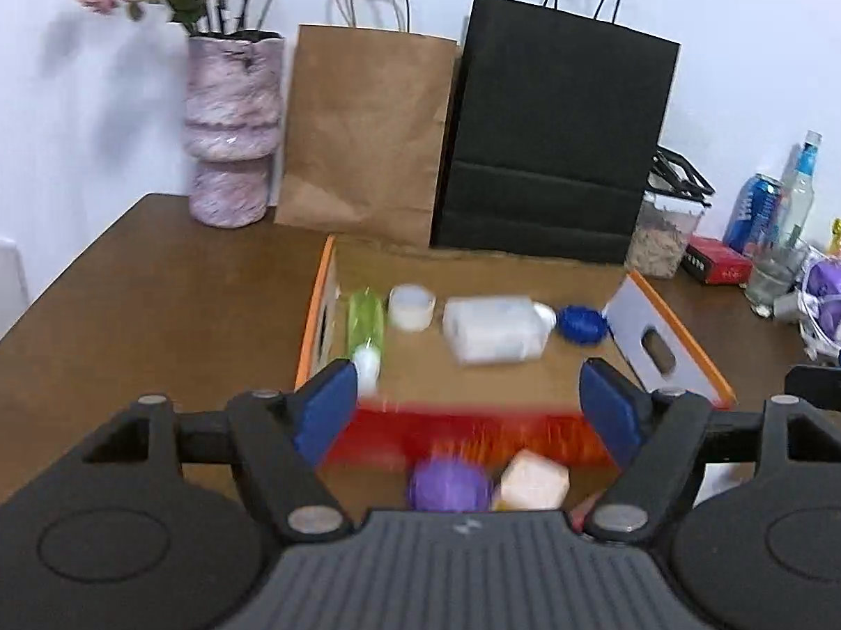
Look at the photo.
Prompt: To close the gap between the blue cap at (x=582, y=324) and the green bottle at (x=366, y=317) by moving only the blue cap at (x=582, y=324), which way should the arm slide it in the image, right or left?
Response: Left.

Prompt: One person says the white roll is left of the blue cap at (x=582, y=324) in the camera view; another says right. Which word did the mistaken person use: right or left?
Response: Right.

